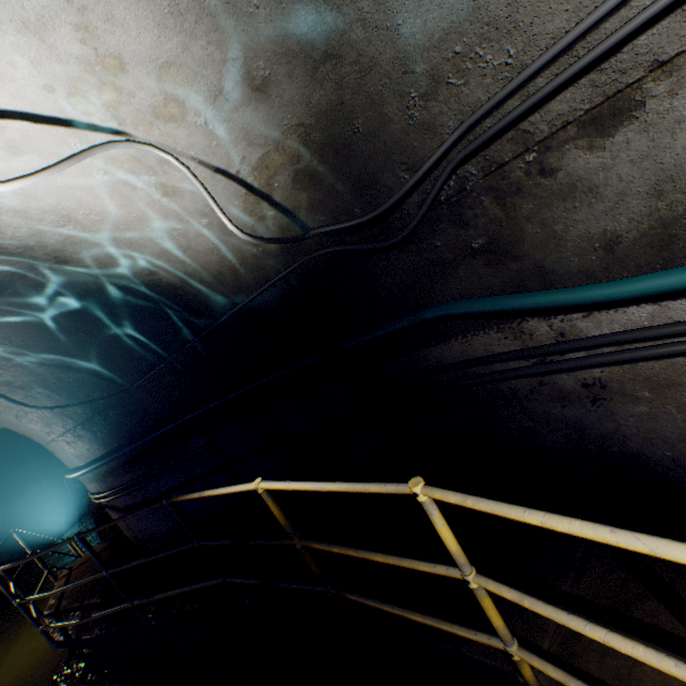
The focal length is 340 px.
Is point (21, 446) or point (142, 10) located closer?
point (142, 10)

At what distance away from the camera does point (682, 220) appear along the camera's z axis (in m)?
1.50

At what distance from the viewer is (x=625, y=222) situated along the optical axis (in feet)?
5.35

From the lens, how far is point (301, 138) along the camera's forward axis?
2.03m

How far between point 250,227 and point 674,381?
289 centimetres

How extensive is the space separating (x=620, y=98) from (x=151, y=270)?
3.46m

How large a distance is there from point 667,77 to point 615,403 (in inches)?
66.1

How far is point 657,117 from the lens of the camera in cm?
137

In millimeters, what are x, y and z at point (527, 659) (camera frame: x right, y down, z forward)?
(838, 1436, 1555)

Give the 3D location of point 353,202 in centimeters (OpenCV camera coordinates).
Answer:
(7, -94, 229)

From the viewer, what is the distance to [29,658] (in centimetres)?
639

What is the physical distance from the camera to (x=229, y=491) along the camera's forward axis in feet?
8.38

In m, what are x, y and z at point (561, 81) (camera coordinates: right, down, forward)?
(0.87, -1.04, 1.37)

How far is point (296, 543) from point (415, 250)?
7.30ft

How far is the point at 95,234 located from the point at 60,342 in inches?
73.6

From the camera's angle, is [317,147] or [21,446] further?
[21,446]

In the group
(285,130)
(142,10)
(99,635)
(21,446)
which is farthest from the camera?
(21,446)

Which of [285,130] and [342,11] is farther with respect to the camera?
[285,130]

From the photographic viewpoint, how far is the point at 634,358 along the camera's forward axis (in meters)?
1.80

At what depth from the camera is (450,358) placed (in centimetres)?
268

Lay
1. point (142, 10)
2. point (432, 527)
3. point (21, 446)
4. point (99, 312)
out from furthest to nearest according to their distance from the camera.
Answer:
point (21, 446) → point (99, 312) → point (432, 527) → point (142, 10)

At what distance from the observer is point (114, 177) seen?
7.63 ft

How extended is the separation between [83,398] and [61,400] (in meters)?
0.27
